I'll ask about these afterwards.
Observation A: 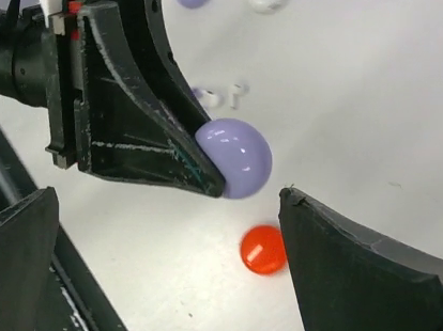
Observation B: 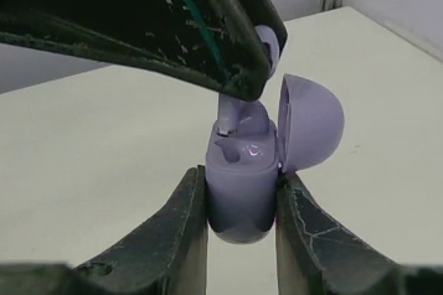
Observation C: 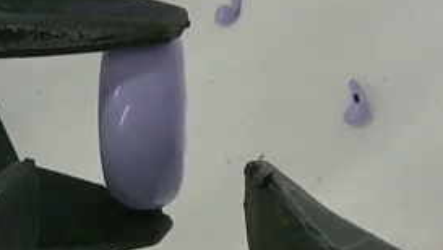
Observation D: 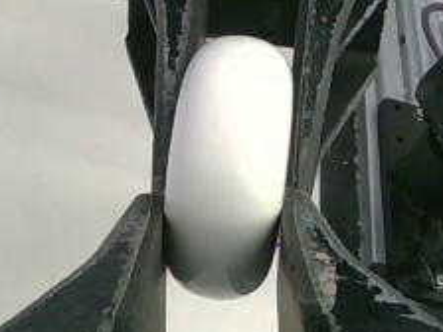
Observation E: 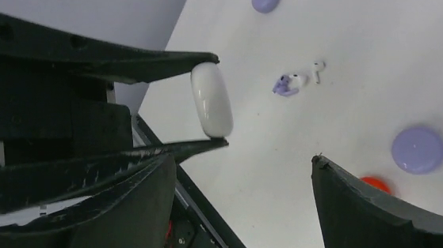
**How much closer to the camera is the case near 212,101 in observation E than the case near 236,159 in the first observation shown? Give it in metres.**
0.057 m.

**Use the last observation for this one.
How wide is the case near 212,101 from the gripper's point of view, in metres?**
0.020 m.

